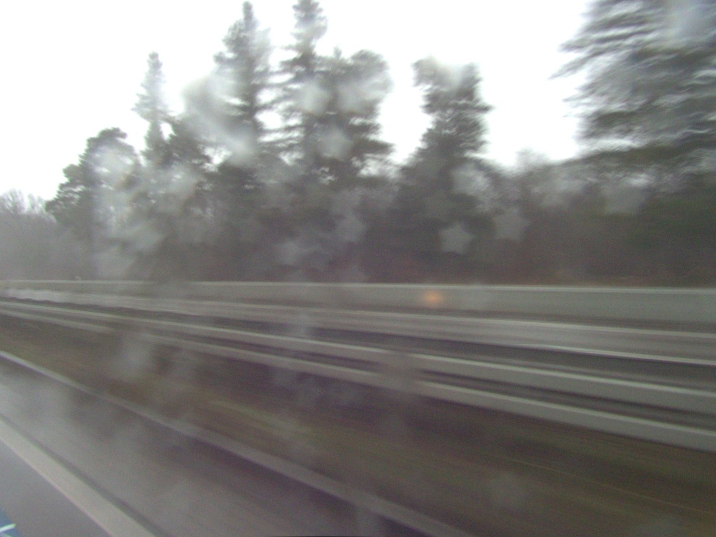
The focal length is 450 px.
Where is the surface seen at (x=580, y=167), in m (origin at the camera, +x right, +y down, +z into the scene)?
(13.00, -5.75, 27.30)

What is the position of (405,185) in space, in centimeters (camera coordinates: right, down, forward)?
(335, -577, 3233)

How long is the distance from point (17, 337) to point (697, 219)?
2635cm

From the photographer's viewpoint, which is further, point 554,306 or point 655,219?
point 655,219

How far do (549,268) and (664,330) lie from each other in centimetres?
71

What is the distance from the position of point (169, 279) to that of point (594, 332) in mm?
55787

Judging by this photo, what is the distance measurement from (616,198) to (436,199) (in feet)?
35.3

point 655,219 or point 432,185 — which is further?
point 432,185

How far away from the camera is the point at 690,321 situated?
8.88 ft

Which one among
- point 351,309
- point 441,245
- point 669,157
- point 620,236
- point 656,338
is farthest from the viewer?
point 441,245

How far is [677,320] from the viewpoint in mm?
2718

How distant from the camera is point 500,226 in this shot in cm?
3379

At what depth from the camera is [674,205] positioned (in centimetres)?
2342

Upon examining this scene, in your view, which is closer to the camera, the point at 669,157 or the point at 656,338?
the point at 656,338

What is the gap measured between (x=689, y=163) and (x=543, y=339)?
24002 mm

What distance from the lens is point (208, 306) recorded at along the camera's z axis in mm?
5467

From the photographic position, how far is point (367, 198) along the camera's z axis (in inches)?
1267

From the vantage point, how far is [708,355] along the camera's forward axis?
3087 millimetres

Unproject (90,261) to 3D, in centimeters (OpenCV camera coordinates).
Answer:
(-4528, -113, 7233)

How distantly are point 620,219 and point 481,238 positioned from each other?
8.53m

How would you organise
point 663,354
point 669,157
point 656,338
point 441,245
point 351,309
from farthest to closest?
point 441,245, point 669,157, point 351,309, point 663,354, point 656,338

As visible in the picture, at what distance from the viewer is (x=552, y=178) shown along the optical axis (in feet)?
94.0

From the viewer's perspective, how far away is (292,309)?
4515 millimetres
